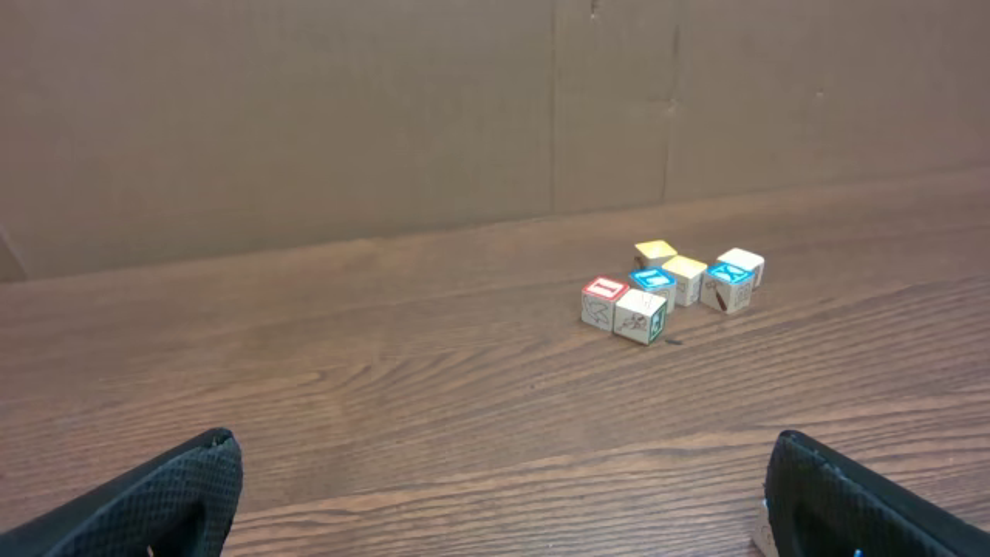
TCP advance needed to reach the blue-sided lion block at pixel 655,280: 30.7 cm
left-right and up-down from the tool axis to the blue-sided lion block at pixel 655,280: Right 13.2 cm, down 11.4 cm
